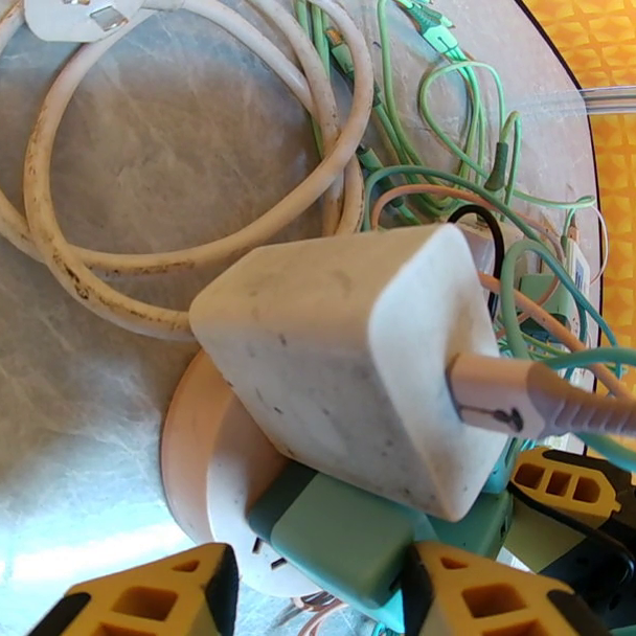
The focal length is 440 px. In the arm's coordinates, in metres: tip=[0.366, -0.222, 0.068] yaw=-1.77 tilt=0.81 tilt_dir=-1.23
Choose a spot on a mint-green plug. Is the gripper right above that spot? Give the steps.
Mint-green plug: at (339, 539)
Where the gripper would land: (320, 551)
Error right in the image ~ 0.002 m
Error up in the image ~ 0.005 m
Image right, in the arm's axes = (cos(yaw), sin(yaw)) = (cos(-1.77), sin(-1.77)) = (-0.198, -0.980)
Image up, in the arm's axes = (-sin(yaw), cos(yaw)) = (0.980, -0.198)
Move = error right * image right + error up * image up = 0.002 * (-0.198, -0.980) + 0.005 * (0.980, -0.198) = (0.005, -0.003) m
Target = tip + move = (0.366, -0.222) + (0.005, -0.003) = (0.371, -0.225) m
Length of the move = sqrt(0.005**2 + (-0.003)**2) = 0.006 m
Lined up (within 0.02 m)? 0.006 < 0.02, so yes
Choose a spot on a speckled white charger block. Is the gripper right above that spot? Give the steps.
Speckled white charger block: at (348, 366)
Where the gripper would land: (320, 551)
Error right in the image ~ -0.017 m (measured parallel to the ground, though from here the point appears right of the landing spot)
Error up in the image ~ 0.047 m
Image right, in the arm's axes = (cos(yaw), sin(yaw)) = (cos(-1.77), sin(-1.77)) = (-0.198, -0.980)
Image up, in the arm's axes = (-sin(yaw), cos(yaw)) = (0.980, -0.198)
Move = error right * image right + error up * image up = -0.017 * (-0.198, -0.980) + 0.047 * (0.980, -0.198) = (0.049, 0.007) m
Target = tip + move = (0.366, -0.222) + (0.049, 0.007) = (0.415, -0.215) m
Length of the move = sqrt(0.049**2 + 0.007**2) = 0.049 m
Lined up (within 0.02 m)? 0.049 >= 0.02, so no
